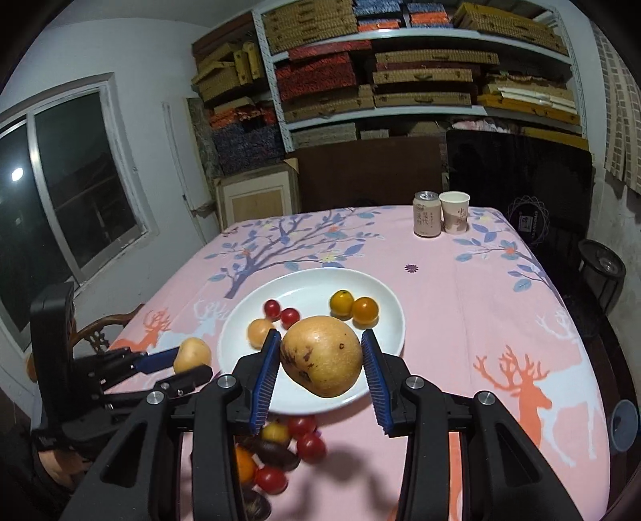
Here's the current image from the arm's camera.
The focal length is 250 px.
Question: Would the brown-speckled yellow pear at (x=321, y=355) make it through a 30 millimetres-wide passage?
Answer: no

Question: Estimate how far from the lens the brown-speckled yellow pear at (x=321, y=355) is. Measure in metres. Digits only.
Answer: 0.105

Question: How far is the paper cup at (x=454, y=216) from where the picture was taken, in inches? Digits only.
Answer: 18.6

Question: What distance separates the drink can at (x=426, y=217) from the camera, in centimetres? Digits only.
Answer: 48.7

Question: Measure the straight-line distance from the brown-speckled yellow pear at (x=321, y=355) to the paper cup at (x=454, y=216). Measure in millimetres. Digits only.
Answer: 492

